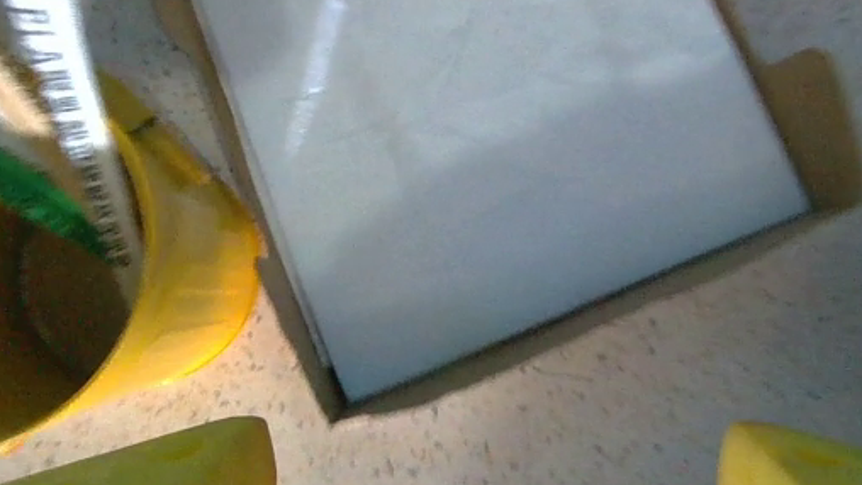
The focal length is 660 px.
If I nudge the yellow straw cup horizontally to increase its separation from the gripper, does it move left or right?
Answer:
Left.
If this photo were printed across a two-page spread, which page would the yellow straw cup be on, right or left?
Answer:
Left.
